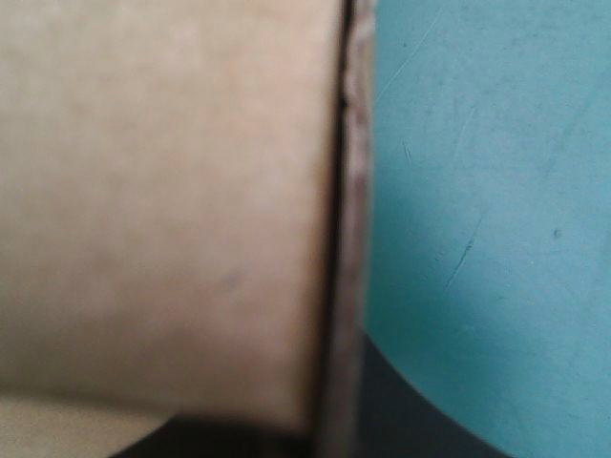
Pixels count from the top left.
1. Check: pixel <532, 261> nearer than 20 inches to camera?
yes
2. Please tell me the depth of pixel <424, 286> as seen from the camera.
8.7 inches
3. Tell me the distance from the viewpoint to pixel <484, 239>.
8.5 inches
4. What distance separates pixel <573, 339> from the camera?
7.9 inches
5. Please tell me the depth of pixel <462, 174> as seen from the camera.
8.8 inches
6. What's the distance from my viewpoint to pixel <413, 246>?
8.8 inches
